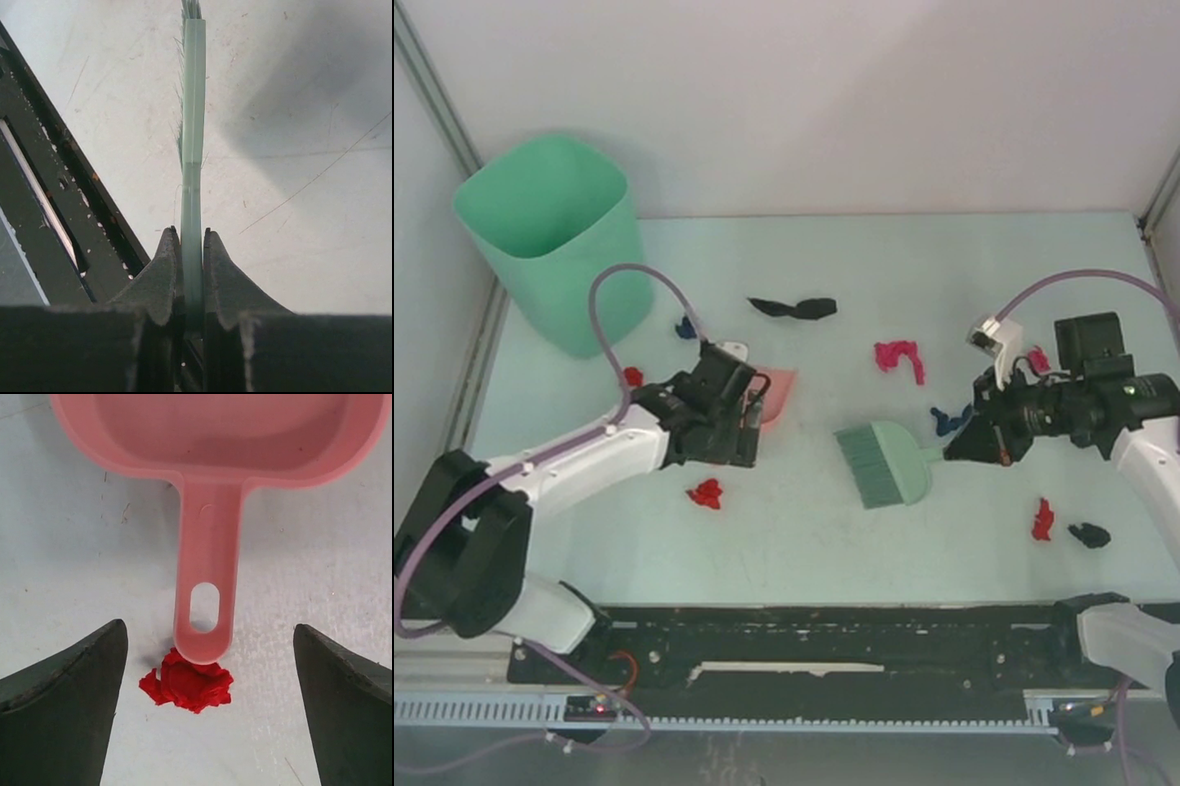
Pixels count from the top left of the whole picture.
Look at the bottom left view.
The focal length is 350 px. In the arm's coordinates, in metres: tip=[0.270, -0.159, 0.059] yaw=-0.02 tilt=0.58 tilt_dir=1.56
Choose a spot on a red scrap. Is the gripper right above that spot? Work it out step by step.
Red scrap: at (188, 685)
Where the gripper would land: (209, 596)
Gap right in the picture ≈ -0.013 m
Gap up in the picture ≈ -0.046 m
Picture right, in the arm's axes = (cos(yaw), sin(yaw)) = (cos(-0.02), sin(-0.02)) = (1.000, -0.020)
Picture up, in the arm's axes = (-sin(yaw), cos(yaw)) = (0.020, 1.000)
Move = gap right × picture right + gap up × picture up = -0.013 × (1.000, -0.020) + (-0.046) × (0.020, 1.000) = (-0.014, -0.046) m
Goal = tip + move = (0.270, -0.159) + (-0.014, -0.046) = (0.256, -0.205) m
Length of the move = √((-0.014)² + (-0.046)²) = 0.048 m
Lined up (within 0.02 m)? 0.048 ≥ 0.02, so no
